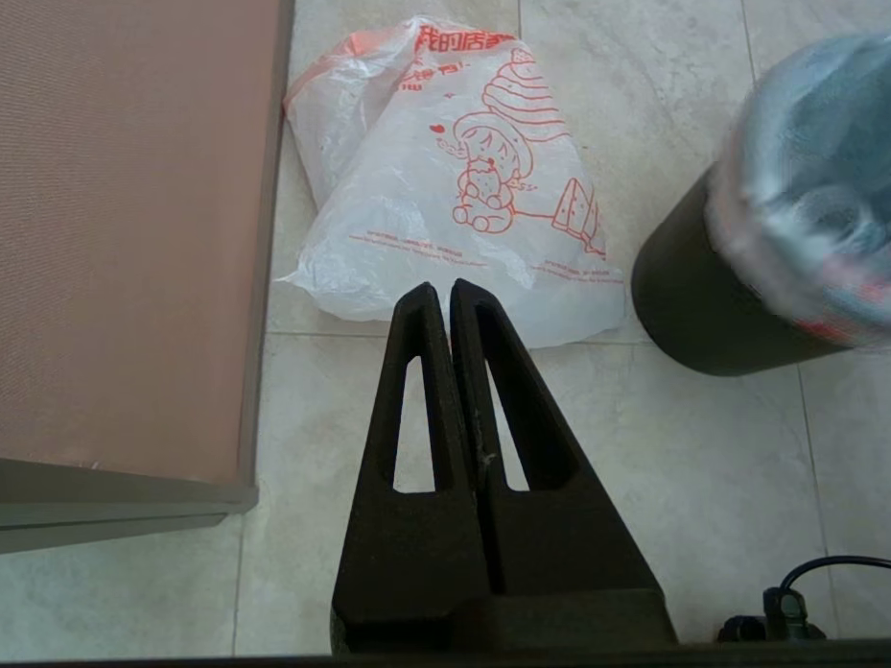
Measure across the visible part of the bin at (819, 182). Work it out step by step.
True span ≈ 25.0 cm
Edges: (819, 44), (819, 355)
Span in pixels = 355 - 44 = 311 px
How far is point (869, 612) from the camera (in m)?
0.644
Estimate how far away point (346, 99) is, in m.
0.686
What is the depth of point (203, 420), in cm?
48.9
